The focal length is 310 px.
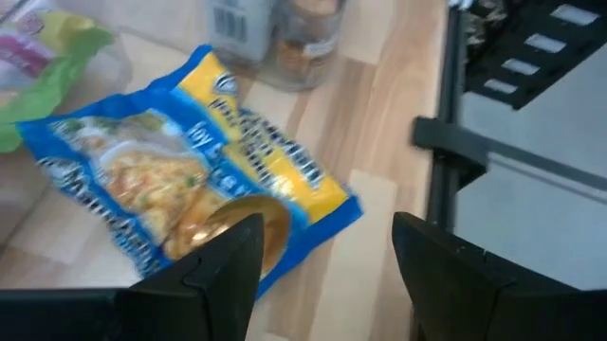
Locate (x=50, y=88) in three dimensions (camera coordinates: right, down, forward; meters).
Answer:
(-0.142, -0.047, 0.169)

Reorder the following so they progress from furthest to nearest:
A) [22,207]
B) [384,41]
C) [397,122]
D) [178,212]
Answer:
[384,41] > [397,122] > [22,207] > [178,212]

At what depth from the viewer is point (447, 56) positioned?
0.279 meters

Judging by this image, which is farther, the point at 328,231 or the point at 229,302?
the point at 328,231

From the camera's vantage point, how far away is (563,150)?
1169 millimetres

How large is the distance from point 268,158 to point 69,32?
0.446 feet

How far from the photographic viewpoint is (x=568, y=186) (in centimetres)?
112.0

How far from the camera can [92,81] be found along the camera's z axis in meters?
0.209

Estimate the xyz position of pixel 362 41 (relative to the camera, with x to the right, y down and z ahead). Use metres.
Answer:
(0.051, -0.117, 0.270)

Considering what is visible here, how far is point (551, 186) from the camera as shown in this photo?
1.109m

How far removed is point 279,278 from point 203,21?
212mm

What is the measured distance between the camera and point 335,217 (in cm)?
18.3

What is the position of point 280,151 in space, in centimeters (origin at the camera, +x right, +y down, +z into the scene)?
(-1.5, -1.3, 17.8)

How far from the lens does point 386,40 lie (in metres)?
0.276

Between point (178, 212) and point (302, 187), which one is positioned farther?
point (302, 187)

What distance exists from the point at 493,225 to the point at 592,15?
768mm

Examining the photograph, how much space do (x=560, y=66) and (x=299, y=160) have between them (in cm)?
47.3

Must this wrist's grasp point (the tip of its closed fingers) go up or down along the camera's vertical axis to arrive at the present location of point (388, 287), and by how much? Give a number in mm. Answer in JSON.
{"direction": "down", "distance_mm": 48}

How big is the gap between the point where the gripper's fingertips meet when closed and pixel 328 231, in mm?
75

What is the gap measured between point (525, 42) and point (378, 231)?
1.346ft

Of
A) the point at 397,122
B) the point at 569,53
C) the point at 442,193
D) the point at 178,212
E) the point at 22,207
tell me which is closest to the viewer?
the point at 178,212

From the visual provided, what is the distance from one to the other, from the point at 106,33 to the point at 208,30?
0.062 metres

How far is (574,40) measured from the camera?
0.403 metres

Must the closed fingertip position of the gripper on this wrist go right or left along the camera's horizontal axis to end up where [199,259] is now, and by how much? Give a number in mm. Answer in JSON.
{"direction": "left", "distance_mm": 34}

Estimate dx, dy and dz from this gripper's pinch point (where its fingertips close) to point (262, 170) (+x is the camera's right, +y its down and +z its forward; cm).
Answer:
(-3.3, -2.0, 5.7)

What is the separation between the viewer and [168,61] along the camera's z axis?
0.228m
